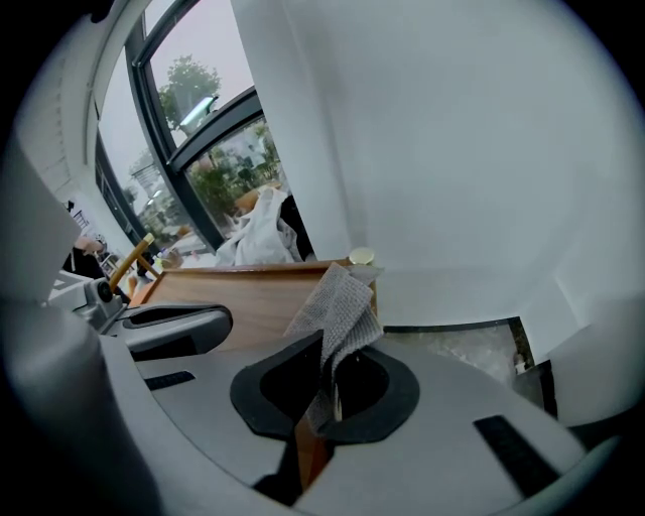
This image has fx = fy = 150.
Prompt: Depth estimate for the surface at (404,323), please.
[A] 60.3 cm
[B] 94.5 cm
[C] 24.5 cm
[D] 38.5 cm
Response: A

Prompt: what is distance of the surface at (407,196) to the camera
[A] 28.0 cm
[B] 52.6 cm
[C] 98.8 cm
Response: A

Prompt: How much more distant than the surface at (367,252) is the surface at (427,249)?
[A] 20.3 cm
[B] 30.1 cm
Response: A

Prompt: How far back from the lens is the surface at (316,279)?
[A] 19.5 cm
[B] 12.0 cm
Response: A

